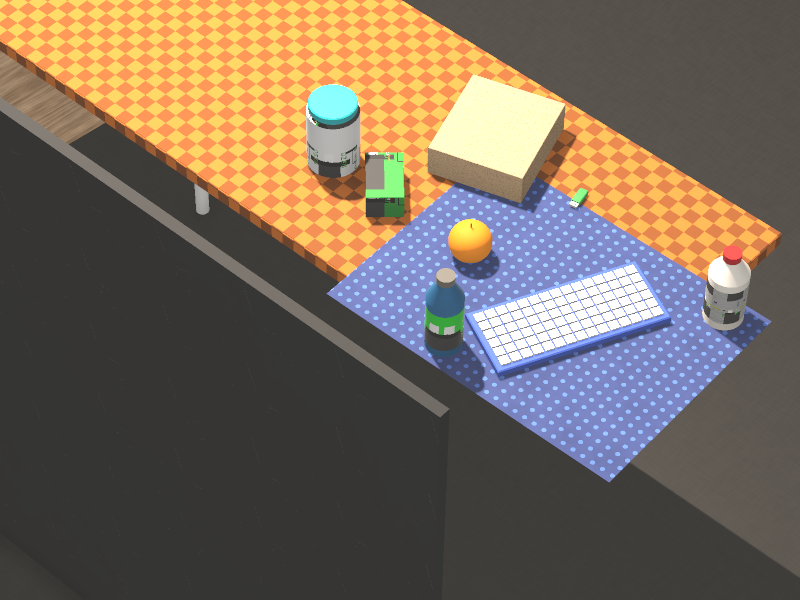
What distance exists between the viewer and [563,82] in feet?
19.248

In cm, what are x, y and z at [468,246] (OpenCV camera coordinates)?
(11.0, -8.6, 423.4)

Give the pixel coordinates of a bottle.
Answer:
(726,290)

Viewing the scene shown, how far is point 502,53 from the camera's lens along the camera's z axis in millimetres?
5925

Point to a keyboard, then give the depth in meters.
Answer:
(567,318), 4.185 meters

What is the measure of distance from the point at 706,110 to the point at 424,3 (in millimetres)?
705

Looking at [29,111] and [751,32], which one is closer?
[29,111]

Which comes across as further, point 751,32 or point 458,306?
point 751,32

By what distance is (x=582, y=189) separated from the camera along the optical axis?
14.366 ft

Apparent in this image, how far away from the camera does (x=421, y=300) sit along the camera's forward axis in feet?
13.873

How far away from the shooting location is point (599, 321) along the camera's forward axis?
4.182 meters

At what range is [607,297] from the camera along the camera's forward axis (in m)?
4.214

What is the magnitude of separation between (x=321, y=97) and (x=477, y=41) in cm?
167.0

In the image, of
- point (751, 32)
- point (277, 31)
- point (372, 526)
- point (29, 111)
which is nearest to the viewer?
point (372, 526)

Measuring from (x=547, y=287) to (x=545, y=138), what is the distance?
0.282 metres

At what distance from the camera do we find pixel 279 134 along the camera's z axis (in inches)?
175.84

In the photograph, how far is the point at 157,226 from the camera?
152.37 inches

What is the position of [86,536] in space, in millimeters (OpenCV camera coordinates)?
(-566, 427, 4762)

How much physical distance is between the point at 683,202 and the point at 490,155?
1.083 feet
